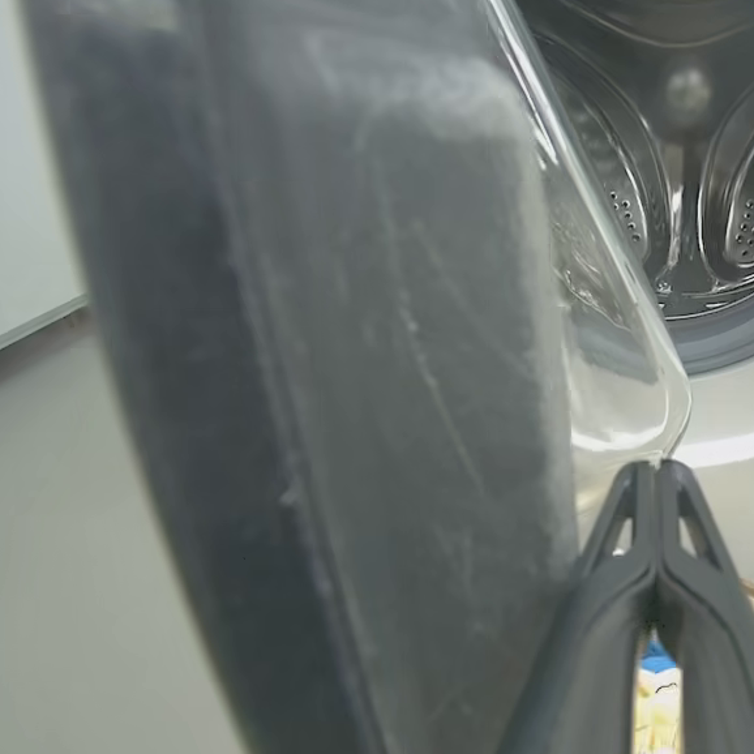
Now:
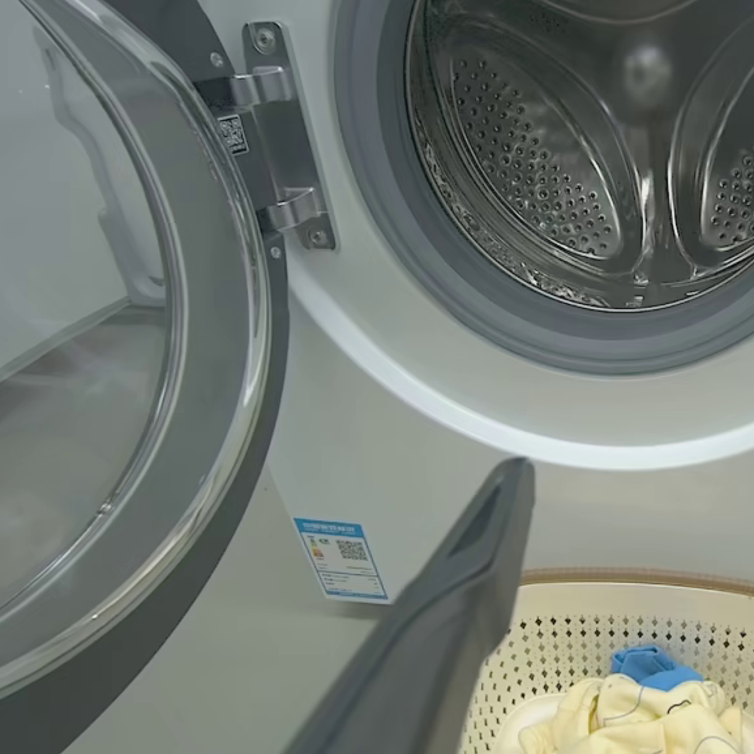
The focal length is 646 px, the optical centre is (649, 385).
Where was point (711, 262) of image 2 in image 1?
[732, 277]
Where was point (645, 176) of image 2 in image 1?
[676, 190]
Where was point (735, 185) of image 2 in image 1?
out of view
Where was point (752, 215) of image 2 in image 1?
out of view
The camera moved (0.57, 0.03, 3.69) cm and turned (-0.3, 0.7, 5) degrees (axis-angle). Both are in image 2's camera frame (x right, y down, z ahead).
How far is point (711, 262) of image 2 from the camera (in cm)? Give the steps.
Match in image 1: (732, 277)
Lens distortion: small
Without the rotation = (732, 277) rotated by (0.3, -0.7, -5) degrees = (714, 267)
Disparity in y = 267 - 262 = 5 px, too small to triangulate
Estimated depth ≈ 45.5 cm
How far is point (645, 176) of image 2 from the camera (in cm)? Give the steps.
Match in image 1: (676, 190)
Lens distortion: small
Without the rotation = (676, 190) rotated by (0.3, -0.7, -5) degrees = (651, 185)
Disparity in y = 185 - 176 = 9 px, too small to triangulate
Estimated depth ≈ 44.3 cm
